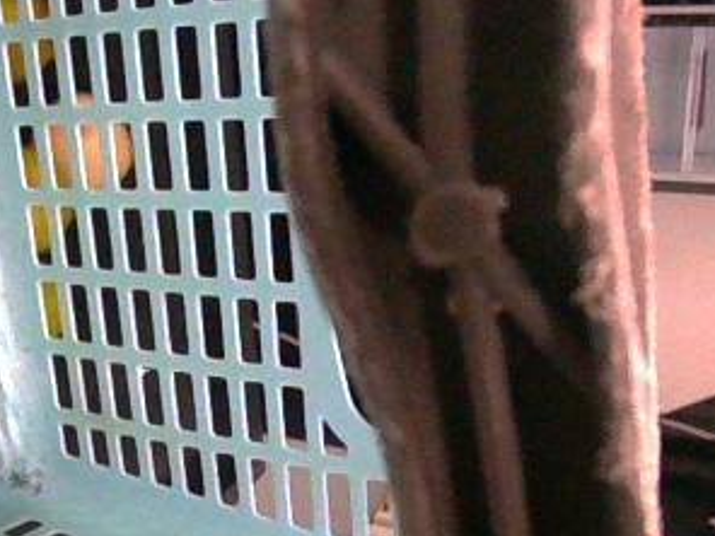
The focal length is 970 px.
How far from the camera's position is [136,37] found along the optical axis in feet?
0.98

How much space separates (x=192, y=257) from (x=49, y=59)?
0.12m

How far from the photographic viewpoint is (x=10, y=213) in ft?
1.12

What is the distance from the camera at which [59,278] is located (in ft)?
1.10

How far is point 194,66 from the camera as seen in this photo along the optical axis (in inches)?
11.61

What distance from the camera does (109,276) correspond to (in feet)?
1.07

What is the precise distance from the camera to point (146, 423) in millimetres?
334

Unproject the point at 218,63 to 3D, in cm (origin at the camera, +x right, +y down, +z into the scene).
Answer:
(-4.0, -5.8, 28.8)

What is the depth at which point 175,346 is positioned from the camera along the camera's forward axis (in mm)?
320

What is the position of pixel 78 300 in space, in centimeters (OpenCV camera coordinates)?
(-12.0, 1.4, 41.6)

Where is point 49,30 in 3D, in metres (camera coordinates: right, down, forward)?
(-0.097, -0.074, 0.315)

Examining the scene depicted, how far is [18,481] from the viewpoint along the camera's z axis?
359 mm

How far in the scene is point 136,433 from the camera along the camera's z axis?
0.34 m
